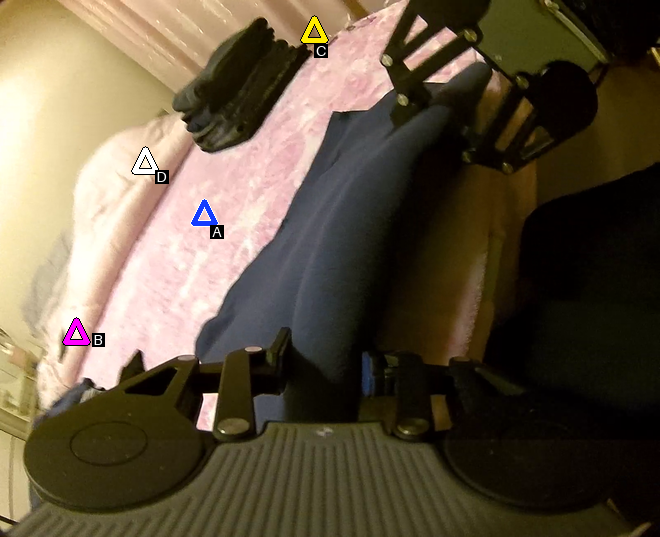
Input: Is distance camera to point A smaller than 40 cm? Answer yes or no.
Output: no
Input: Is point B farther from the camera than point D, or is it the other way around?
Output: Measured from the camera, the farther of point B and point D is point D.
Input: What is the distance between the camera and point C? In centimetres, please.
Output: Along the camera's viewing axis, point C is 109.3 cm out.
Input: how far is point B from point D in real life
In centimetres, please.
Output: The segment joining point D and point B has a length of 76.1 cm.
